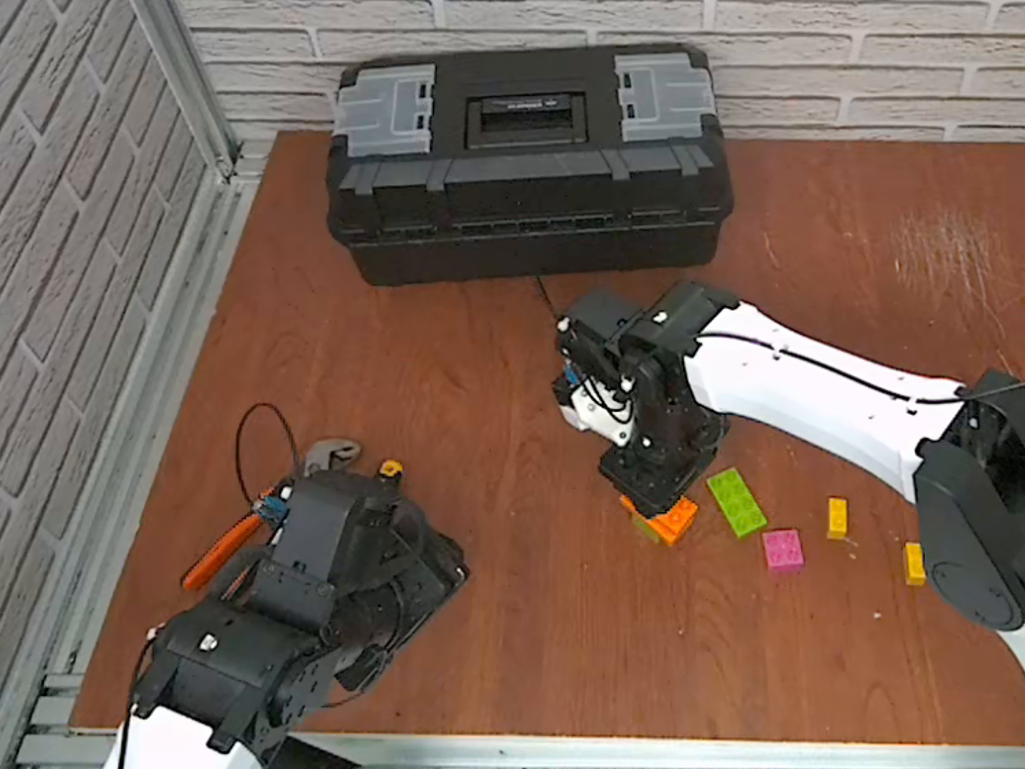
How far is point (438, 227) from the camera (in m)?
1.01
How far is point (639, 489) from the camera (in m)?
0.81
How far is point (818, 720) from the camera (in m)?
0.82
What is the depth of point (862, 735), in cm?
81.7
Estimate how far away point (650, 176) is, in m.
0.99
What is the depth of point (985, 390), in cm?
57.4
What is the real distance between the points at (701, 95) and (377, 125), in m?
0.33
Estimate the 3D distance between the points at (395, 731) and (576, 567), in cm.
19.8
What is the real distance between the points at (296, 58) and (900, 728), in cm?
94.2
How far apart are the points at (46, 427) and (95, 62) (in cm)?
35.8
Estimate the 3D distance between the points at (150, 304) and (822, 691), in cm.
81.9
